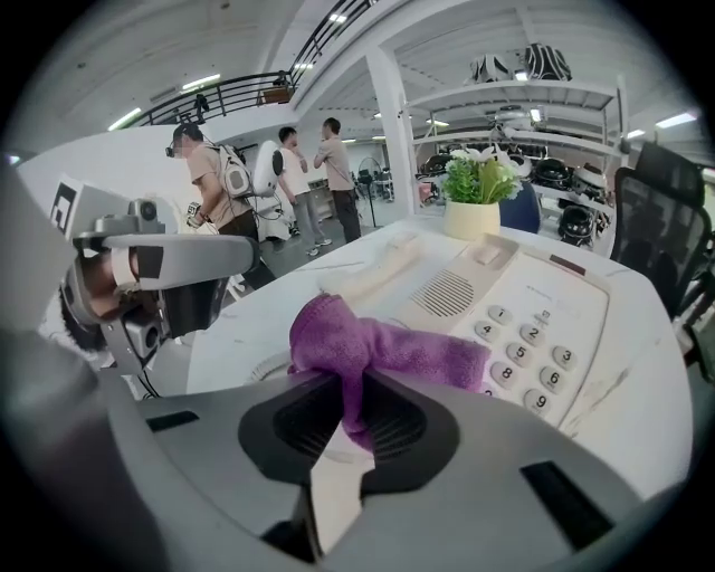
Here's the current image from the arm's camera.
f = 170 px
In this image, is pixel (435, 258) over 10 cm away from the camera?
Yes

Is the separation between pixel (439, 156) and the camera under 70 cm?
No

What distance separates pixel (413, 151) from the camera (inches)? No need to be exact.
Around 61 in

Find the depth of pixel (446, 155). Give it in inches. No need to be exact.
Around 58 in

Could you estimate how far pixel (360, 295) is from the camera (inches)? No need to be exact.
Around 9 in

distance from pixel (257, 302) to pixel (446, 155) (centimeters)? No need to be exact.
Around 221 cm

